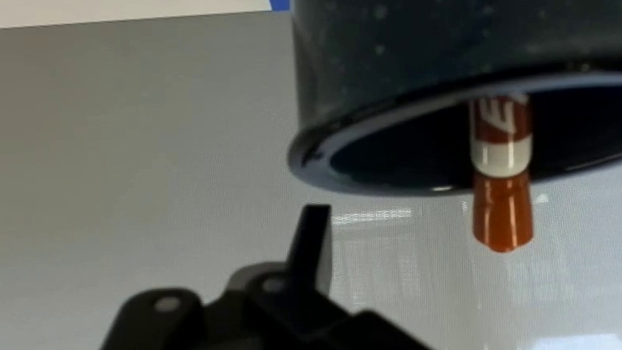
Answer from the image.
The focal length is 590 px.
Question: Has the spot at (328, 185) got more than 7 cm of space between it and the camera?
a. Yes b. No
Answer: a

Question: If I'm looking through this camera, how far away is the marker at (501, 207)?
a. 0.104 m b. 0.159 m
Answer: b

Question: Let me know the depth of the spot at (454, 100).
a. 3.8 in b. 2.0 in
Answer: a

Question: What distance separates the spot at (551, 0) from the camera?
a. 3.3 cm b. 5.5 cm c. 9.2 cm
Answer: c

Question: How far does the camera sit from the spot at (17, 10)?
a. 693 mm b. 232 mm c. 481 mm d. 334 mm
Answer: b

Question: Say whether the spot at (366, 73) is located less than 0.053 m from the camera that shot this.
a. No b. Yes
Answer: a

